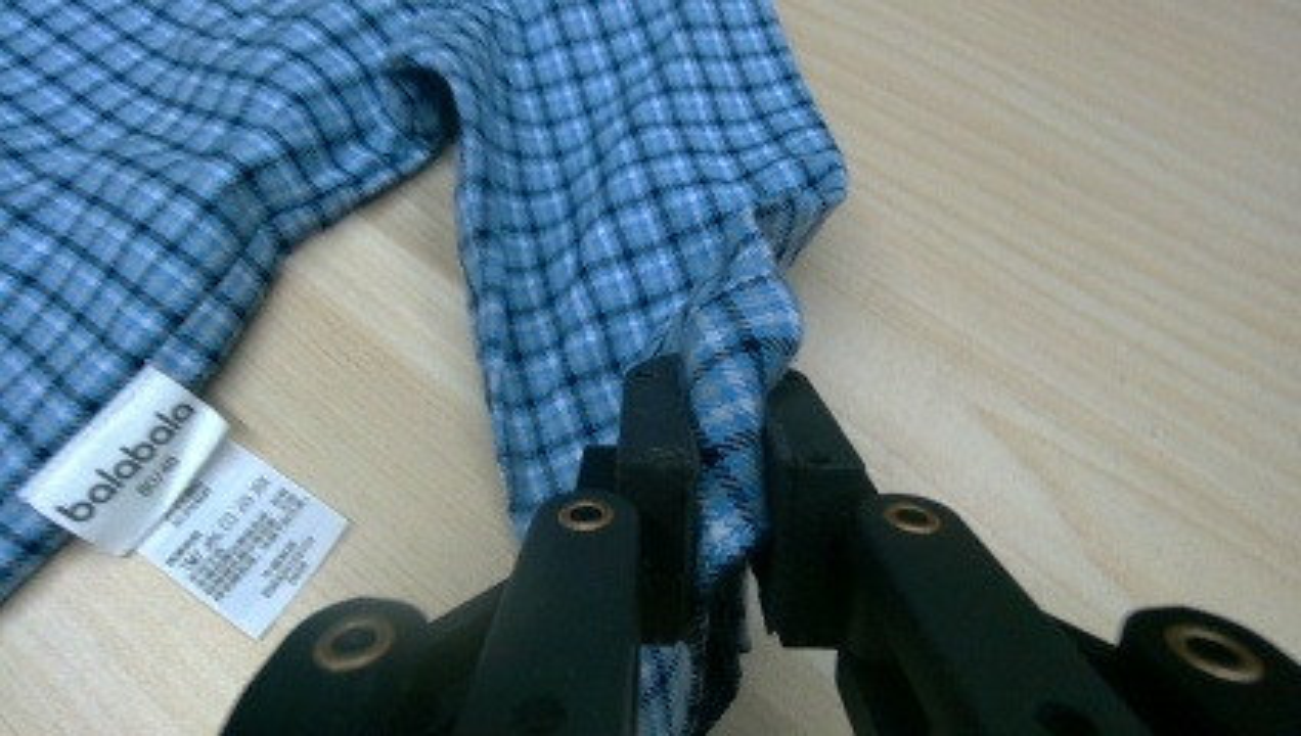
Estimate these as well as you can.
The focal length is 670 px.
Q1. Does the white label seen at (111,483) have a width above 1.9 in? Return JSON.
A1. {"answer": false}

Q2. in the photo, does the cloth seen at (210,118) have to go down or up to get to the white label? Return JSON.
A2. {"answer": "down"}

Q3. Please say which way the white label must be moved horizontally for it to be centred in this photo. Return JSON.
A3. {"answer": "right"}

